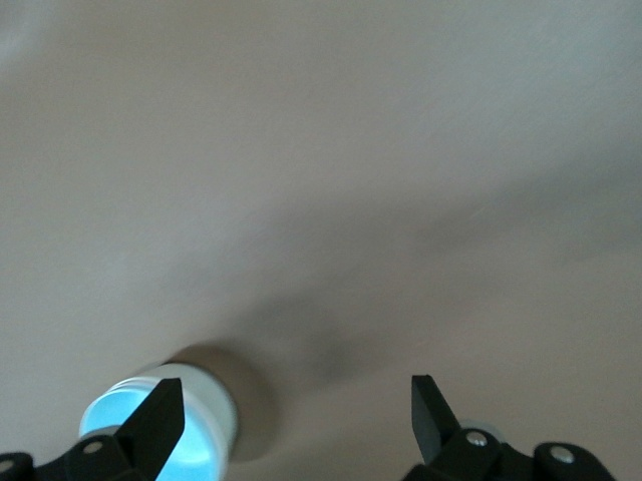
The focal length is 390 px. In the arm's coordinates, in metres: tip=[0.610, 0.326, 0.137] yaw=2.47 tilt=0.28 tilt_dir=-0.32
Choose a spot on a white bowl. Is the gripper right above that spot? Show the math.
White bowl: at (218, 413)
Spot straight below the gripper: (356, 282)
Offset right in the picture ≈ -0.103 m
Offset up in the picture ≈ -0.104 m
Picture right, in the arm's axes = (cos(yaw), sin(yaw)) = (cos(2.47), sin(2.47)) = (-0.783, 0.622)
Picture up, in the arm's axes = (-sin(yaw), cos(yaw)) = (-0.622, -0.783)
Move = offset right × picture right + offset up × picture up = -0.103 × (-0.783, 0.622) + (-0.104) × (-0.622, -0.783) = (0.145, 0.017) m
Target = tip + move = (0.610, 0.326) + (0.145, 0.017) = (0.755, 0.343) m
Length of the move = √(0.145² + 0.017²) = 0.146 m
Lined up (within 0.02 m)? 0.146 ≥ 0.02, so no
